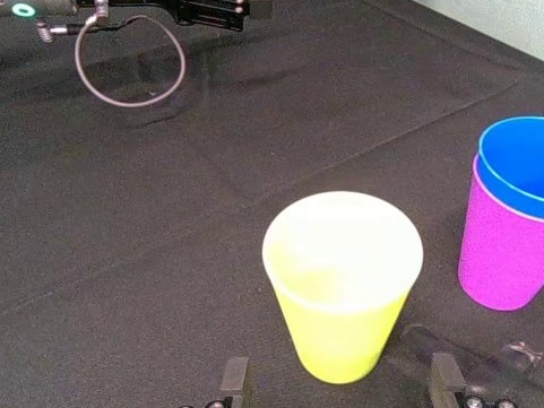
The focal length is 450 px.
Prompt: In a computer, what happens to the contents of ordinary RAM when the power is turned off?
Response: The contents are lost, because ordinary RAM needs power to hold data.

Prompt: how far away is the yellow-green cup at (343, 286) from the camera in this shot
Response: 0.209 m

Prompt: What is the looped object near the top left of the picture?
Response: It is a grey cable curving out from a piece of machinery.

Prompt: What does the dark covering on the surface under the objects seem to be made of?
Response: Fabric or cloth

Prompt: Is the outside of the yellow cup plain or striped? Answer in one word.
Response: Plain

